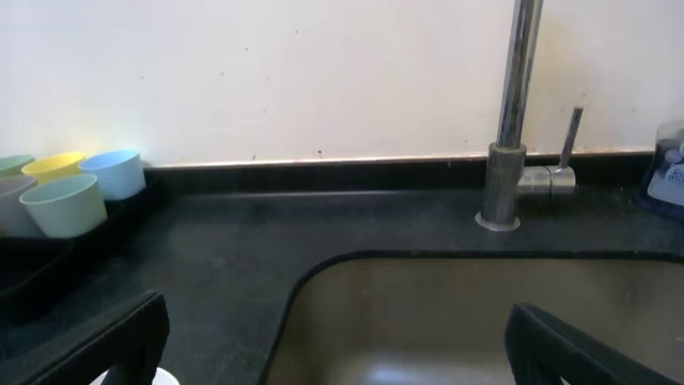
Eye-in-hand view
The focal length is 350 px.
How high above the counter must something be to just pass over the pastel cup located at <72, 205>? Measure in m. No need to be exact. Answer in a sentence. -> Measured up from the counter, the highest point of the pastel cup located at <72, 205> is at 0.08 m.
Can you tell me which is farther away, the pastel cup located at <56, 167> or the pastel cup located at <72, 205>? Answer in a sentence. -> Looking at the pastel cup located at <56, 167> and the pastel cup located at <72, 205>, the one further back is the pastel cup located at <56, 167>.
